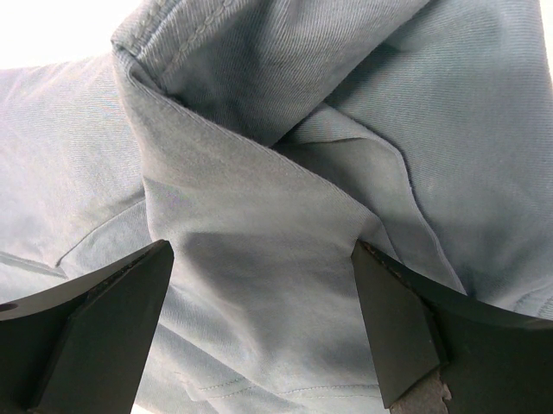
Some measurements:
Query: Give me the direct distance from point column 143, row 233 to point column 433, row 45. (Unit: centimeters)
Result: 15.7 cm
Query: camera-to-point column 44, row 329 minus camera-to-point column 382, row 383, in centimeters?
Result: -4.4 cm
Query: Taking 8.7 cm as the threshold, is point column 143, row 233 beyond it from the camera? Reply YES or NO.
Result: YES
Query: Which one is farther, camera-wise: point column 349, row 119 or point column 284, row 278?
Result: point column 284, row 278
